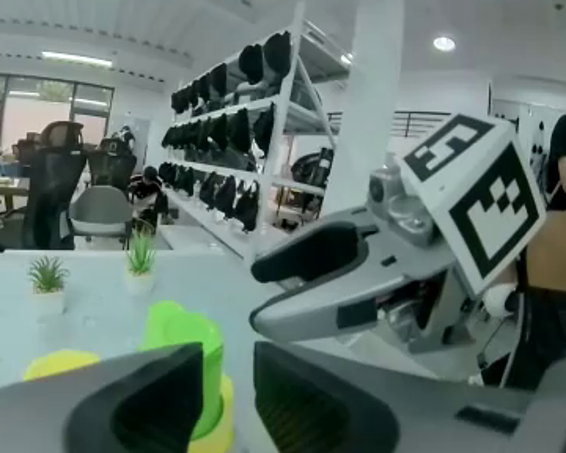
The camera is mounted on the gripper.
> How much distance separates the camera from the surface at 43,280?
235 mm
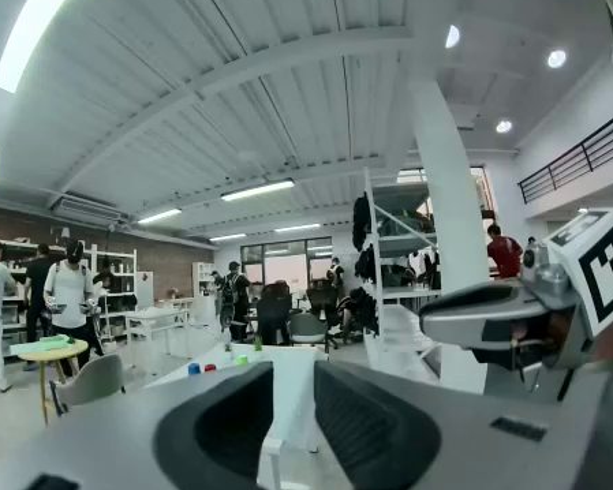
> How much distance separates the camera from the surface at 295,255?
4992 mm
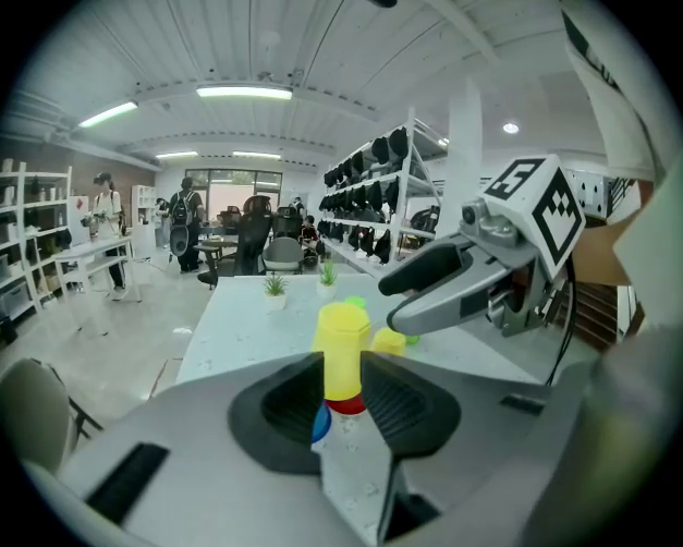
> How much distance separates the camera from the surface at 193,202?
1828 mm
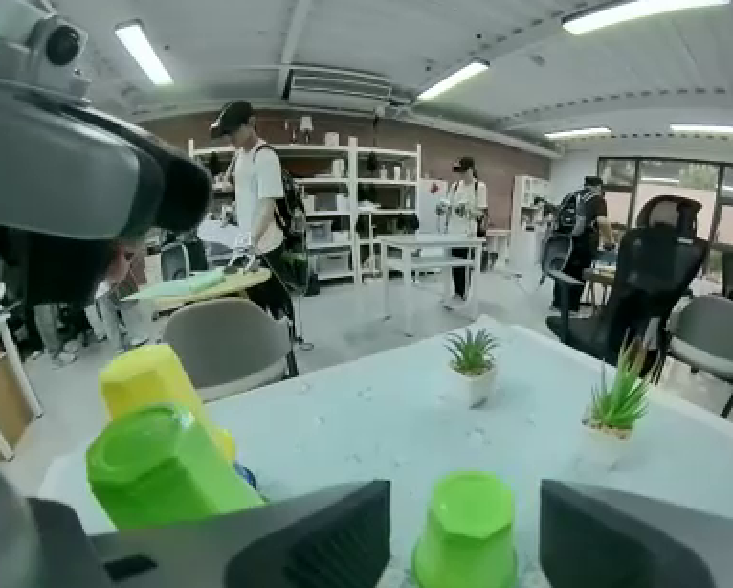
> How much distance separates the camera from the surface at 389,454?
259 mm
